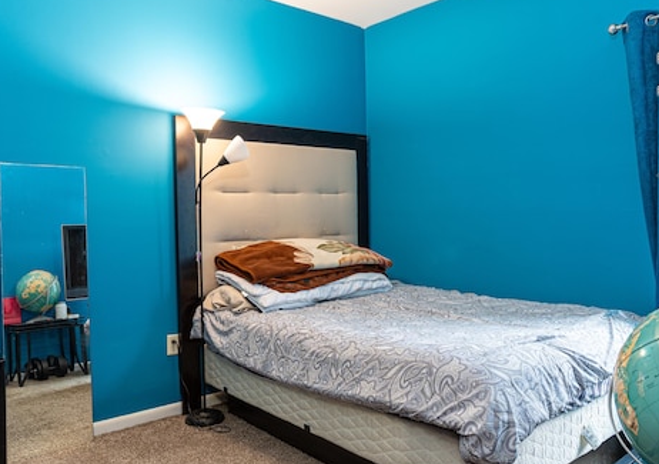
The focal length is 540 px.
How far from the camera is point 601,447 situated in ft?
7.02

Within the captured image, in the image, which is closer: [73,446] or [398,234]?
[73,446]

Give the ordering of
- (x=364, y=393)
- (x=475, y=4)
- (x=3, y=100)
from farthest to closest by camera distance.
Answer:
(x=475, y=4)
(x=3, y=100)
(x=364, y=393)

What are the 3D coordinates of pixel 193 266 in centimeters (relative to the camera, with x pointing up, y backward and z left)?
(-20, -311, 79)

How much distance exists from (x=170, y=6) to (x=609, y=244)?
272 centimetres

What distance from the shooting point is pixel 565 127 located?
2874 mm

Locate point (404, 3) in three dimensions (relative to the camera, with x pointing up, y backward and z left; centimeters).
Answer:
(152, -355, -50)

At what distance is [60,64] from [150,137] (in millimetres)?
557

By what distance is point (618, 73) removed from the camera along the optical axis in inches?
104

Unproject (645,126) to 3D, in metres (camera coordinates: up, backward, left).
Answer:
(0.37, -1.87, -1.11)

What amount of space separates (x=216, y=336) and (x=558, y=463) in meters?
1.78

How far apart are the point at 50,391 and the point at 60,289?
1.65 ft

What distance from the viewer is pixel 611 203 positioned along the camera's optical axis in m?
2.70

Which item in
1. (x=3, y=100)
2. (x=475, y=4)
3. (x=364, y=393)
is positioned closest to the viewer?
(x=364, y=393)

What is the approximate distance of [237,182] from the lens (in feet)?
10.8

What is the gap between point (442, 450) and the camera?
1741 mm

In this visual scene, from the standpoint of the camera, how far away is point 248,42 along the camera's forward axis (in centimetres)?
339

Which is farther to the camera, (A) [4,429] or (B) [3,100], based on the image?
(B) [3,100]

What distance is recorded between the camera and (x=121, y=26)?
115 inches

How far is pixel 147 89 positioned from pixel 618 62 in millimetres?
2474

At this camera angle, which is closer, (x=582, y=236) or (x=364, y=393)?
(x=364, y=393)

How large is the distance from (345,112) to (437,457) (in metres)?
2.74

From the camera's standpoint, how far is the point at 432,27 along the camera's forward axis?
355 centimetres
